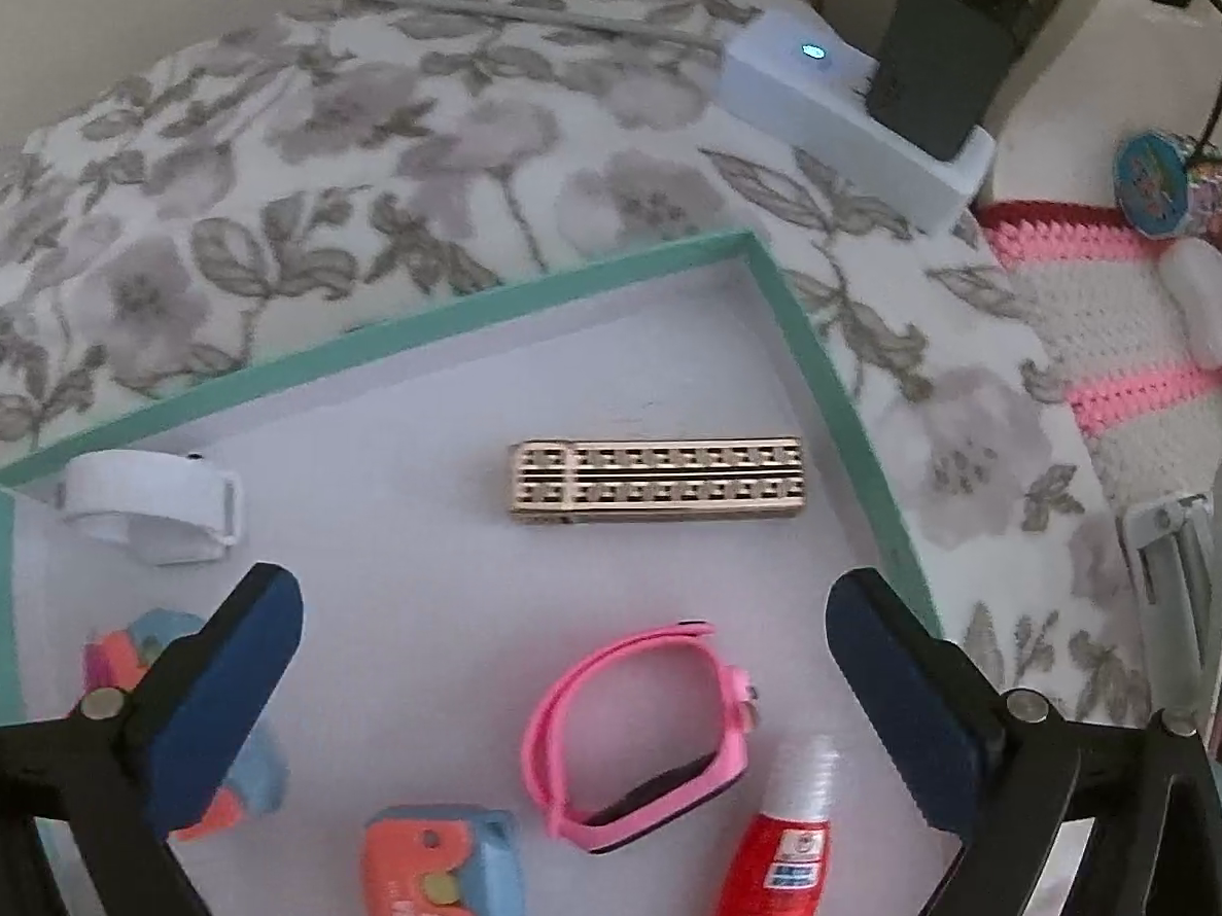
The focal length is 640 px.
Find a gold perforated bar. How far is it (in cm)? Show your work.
Pixel: (657, 478)
Edge pixels: (508, 481), (804, 478)
Size in pixels = √((804 − 508)² + (481 − 478)²) = 296 px
True size ≈ 8.0 cm
Distance from the camera = focal length × true size / size in pixels = 640 × 8.0 / 296 = 17.3 cm
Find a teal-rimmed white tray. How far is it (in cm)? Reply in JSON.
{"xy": [816, 359], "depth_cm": 16.6}
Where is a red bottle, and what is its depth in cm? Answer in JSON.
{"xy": [765, 884], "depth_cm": 11.3}
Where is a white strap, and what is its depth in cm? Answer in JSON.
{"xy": [152, 503], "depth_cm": 14.5}
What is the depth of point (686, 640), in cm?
14.6
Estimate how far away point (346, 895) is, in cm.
13.1
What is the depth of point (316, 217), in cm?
22.2
